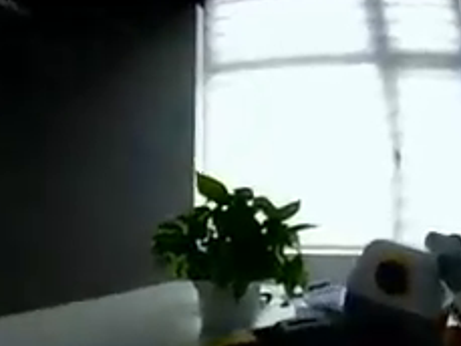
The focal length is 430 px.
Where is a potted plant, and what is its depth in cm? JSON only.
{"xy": [234, 244], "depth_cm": 91.9}
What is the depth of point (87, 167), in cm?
261.4
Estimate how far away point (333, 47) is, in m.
2.271
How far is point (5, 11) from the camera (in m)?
2.565
